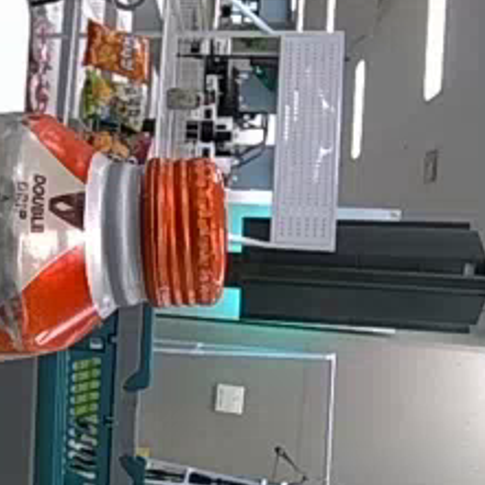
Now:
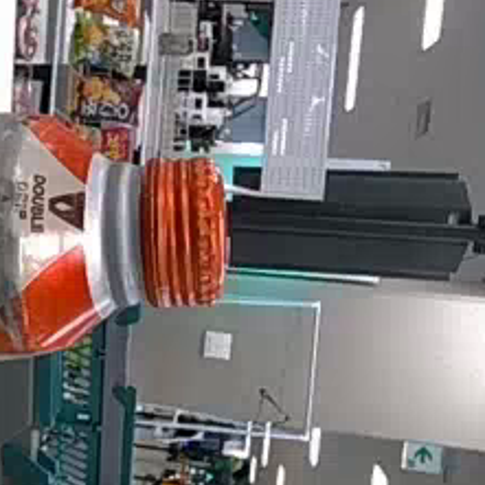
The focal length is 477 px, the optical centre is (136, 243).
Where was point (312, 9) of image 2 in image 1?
[316, 62]
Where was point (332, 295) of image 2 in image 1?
[348, 346]
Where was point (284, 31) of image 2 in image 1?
[289, 82]
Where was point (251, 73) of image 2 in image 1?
[257, 123]
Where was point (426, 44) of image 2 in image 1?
[428, 96]
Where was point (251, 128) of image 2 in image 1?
[259, 176]
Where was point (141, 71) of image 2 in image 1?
[149, 124]
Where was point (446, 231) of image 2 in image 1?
[463, 282]
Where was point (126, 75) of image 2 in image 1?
[134, 129]
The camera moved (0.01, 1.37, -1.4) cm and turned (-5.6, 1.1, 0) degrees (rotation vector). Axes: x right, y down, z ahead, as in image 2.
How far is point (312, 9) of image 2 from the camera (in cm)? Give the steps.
Same point in image 1: (316, 62)
Lens distortion: small
With the camera's turn undone = (316, 62) rotated by (5.6, -1.1, 0) degrees = (313, 8)
Disparity in x = 313 - 312 = 1 px, too small to triangulate
Depth by eye ≈ 143.9 cm
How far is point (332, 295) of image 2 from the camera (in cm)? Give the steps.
Same point in image 1: (348, 346)
Lens distortion: small
With the camera's turn undone = (348, 346) rotated by (5.6, -1.1, 0) degrees = (334, 297)
Disparity in x = 334 - 332 = 2 px, too small to triangulate
Depth by eye ≈ 218.2 cm
